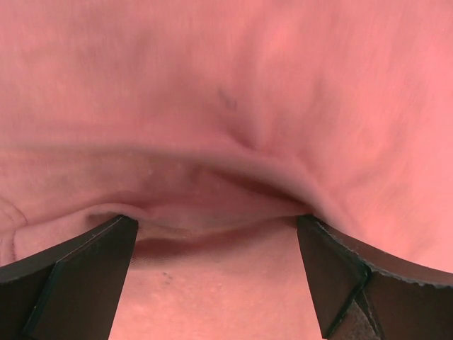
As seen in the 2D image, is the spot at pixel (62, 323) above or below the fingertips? Below
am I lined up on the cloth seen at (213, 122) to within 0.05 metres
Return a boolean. True
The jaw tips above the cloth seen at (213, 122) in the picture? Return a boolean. False
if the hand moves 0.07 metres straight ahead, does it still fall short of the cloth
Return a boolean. False
